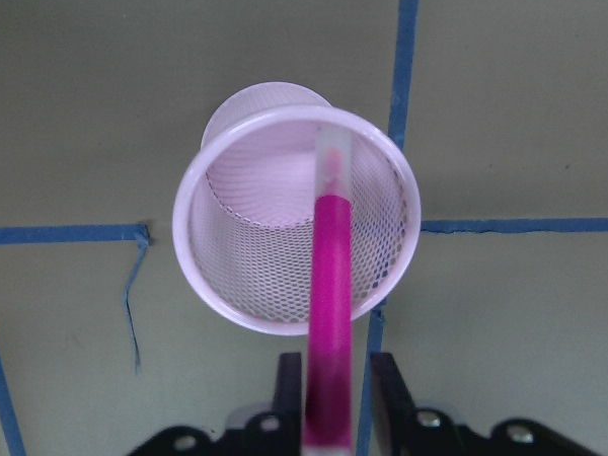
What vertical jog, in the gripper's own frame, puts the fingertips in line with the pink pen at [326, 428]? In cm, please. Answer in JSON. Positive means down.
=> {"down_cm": 0.6}
